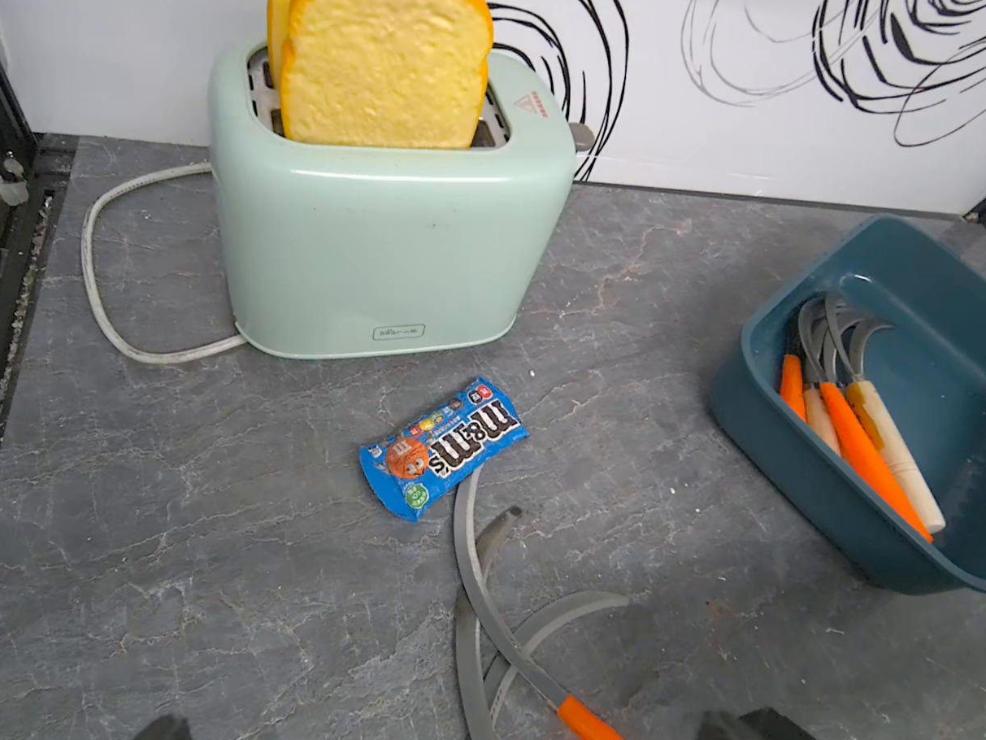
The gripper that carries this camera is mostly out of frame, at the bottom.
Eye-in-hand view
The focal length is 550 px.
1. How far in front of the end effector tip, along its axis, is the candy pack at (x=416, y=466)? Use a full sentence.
The approach depth from the fingertips to the candy pack at (x=416, y=466) is about 26.6 centimeters.
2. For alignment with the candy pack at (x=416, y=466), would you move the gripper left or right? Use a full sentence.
To bring the tool in line with the candy pack at (x=416, y=466), nudge it left.
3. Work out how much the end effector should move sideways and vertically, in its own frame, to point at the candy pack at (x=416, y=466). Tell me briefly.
Move 1.7 centimeters to the left and 10.9 centimeters down.
